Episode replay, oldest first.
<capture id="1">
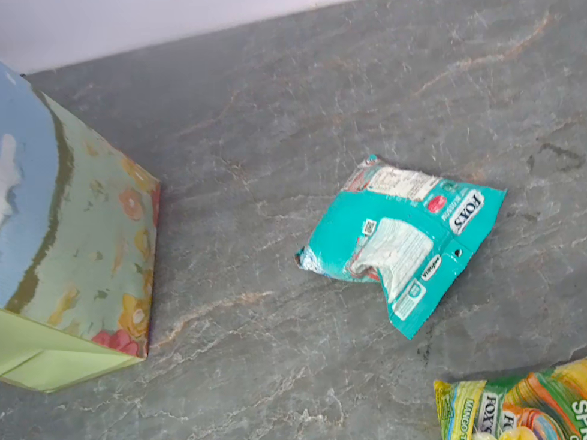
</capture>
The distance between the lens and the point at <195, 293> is 442 mm.
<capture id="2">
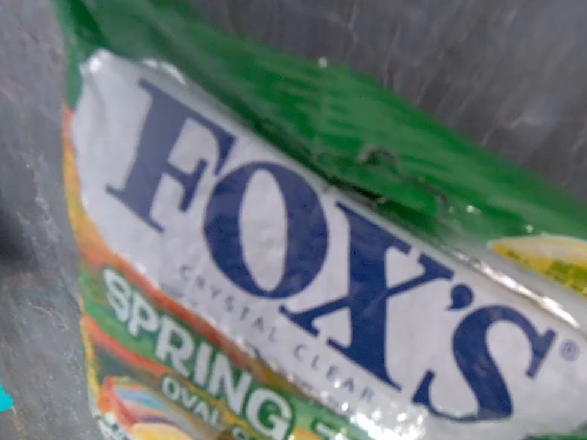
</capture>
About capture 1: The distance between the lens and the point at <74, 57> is 825 mm.
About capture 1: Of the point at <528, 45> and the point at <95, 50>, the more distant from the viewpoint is the point at <95, 50>.
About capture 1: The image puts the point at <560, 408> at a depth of 211 mm.
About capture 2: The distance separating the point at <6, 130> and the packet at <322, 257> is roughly 134 mm.
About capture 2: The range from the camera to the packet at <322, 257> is 59 mm.
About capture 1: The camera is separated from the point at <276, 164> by 484 mm.
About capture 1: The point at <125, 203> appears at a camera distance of 454 mm.
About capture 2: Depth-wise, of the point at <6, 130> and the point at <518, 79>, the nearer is the point at <518, 79>.
